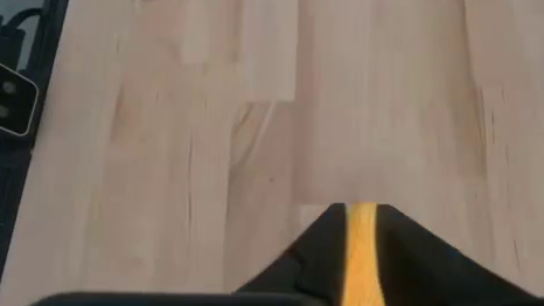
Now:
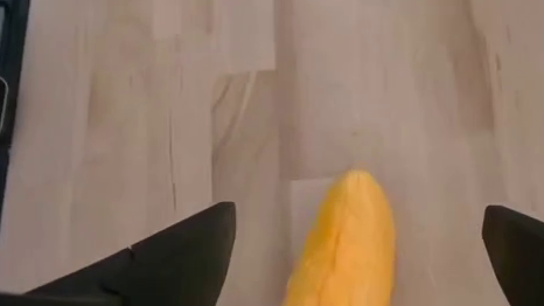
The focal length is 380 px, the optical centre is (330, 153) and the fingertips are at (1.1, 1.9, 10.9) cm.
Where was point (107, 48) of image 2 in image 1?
[137, 65]
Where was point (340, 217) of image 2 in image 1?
[351, 244]
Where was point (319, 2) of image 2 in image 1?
[337, 48]
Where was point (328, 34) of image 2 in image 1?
[344, 77]
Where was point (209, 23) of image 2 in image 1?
[236, 54]
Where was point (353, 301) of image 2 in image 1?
out of view
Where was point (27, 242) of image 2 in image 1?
[41, 242]
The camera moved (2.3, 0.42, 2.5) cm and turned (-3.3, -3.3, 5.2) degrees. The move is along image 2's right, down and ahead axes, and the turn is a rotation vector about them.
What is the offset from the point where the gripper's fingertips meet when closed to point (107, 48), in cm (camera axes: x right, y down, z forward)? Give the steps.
In image 1: (137, 65)
Lens distortion: small
Corrected for the turn = (137, 65) rotated by (3.3, 3.3, -5.2) degrees = (153, 61)
Parallax in x = 153 - 107 = 46 px
Pixels from centre = 153 - 330 = -177 px
Depth = (focal length * move right - pixels from centre * move ahead) / parallax = (380 * 2.3 - (-177) * 2.5) / 46 = (874 - (-442.5)) / 46 = 1316.5 / 46 = 28.6 cm
Right of the camera ~ -16.9 cm
Down from the camera ~ -8.0 cm
Offset = (right, down, depth) - fingertips = (-16.9, -8.0, 28.6) - (1.1, 1.9, 10.9) = (-18.0, -9.9, 17.7) cm
Between the fingers? no
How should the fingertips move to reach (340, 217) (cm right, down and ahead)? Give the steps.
In image 1: (351, 244)
Lens distortion: small
Corrected for the turn = (351, 244) rotated by (3.3, 3.3, -5.2) degrees = (380, 218)
Parallax in x = 380 - 340 = 40 px
Pixels from centre = 380 - 330 = 50 px
Depth = (focal length * move right - pixels from centre * move ahead) / parallax = (380 * 2.3 - 50 * 2.5) / 40 = (874 - 125) / 40 = 749 / 40 = 18.7 cm
Right of the camera = (x - centre x) * depth / focal length = (340 - 330) * 18.7 / 380 = 0.5 cm
Down from the camera = (y - centre y) * depth / focal length = (217 - 153) * 18.7 / 380 = 3.1 cm
Offset = (right, down, depth) - fingertips = (0.5, 3.1, 18.7) - (1.1, 1.9, 10.9) = (-0.6, 1.2, 7.8) cm
Between the fingers? no
